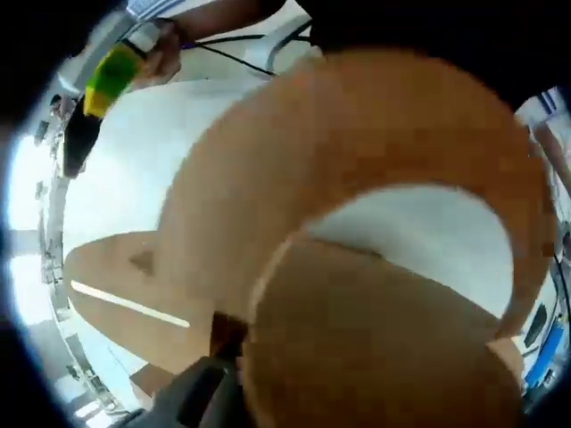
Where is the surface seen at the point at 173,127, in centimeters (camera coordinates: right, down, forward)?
(-14.9, -12.0, 16.1)

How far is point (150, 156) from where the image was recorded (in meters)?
0.166

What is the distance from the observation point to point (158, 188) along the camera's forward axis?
0.164 metres

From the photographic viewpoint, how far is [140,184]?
167mm

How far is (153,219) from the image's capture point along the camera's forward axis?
16.5 cm

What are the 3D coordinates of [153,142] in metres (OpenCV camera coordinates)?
(-0.183, -0.110, 0.165)

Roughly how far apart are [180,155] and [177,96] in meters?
0.102

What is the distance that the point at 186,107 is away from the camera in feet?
0.523

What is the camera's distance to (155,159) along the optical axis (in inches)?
6.47

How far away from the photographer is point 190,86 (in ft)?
0.523

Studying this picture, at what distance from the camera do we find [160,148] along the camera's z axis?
164 mm

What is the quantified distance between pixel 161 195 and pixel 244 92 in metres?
0.142
